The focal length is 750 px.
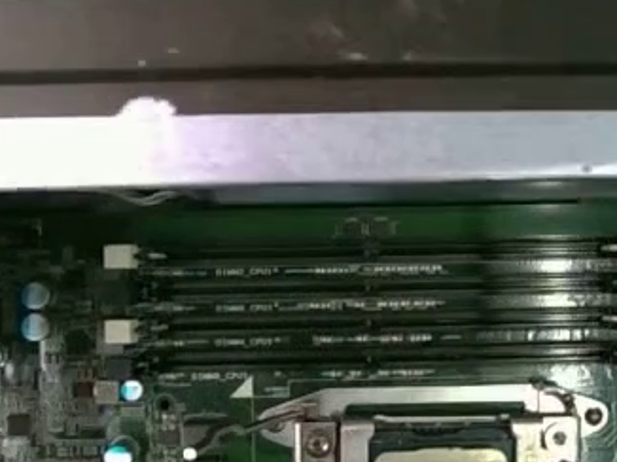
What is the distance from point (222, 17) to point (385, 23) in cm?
1.5

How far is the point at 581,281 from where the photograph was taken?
0.221m

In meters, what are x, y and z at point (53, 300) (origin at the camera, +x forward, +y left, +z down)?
(0.216, 0.074, 0.020)

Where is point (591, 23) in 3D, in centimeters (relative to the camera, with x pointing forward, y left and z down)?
(7.2, -2.6, -1.9)

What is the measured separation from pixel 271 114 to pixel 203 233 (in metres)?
0.151

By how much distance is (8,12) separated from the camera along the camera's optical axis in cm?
7.0

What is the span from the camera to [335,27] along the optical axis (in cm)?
7.1

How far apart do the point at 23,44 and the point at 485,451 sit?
18.2cm

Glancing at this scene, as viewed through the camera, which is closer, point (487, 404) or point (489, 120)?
point (489, 120)

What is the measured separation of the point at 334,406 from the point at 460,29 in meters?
0.162

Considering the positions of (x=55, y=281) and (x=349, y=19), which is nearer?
(x=349, y=19)

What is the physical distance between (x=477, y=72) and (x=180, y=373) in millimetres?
166

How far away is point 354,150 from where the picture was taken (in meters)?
0.072

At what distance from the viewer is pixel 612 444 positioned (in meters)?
0.223

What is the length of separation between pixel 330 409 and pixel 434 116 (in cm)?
15.9

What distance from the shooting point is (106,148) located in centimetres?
7.1

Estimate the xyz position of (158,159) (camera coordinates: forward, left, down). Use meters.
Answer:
(0.071, 0.014, -0.007)

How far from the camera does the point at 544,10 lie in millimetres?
72

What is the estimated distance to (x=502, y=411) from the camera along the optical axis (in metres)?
0.219

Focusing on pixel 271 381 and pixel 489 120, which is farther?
pixel 271 381

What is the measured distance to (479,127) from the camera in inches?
2.85
